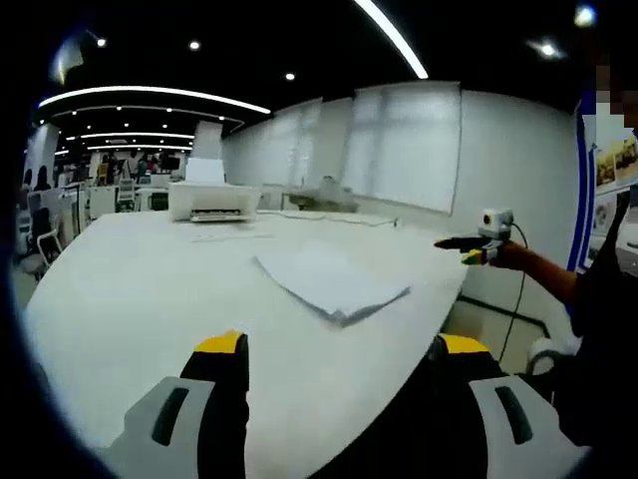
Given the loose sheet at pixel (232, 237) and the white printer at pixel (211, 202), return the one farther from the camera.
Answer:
I'd go with the white printer.
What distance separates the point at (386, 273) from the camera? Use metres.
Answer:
Estimated at 0.490 metres.
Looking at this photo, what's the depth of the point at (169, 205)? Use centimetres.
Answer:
About 64.1 centimetres.
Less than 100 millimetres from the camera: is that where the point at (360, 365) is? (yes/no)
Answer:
No.
